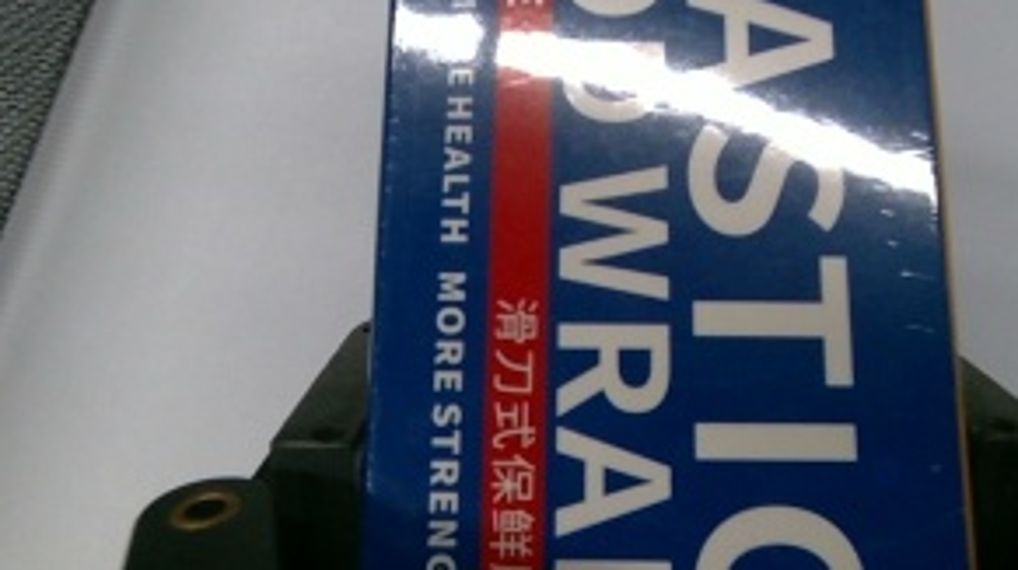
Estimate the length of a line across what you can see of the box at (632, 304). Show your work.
Physical size ≈ 5.2 cm
Edges: (379, 304), (949, 304)
Size in the image = 949 − 379 = 570 px
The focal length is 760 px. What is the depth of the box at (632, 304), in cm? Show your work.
Distance from the camera = focal length × physical size ÷ size in the image = 760 × 5.2 ÷ 570 = 6.9 cm
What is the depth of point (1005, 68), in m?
0.244
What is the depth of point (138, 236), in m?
0.255
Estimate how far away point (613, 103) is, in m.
0.073
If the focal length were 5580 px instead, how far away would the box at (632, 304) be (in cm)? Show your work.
Distance from the camera = focal length × physical size ÷ size in the image = 5580 × 5.2 ÷ 570 = 50.9 cm
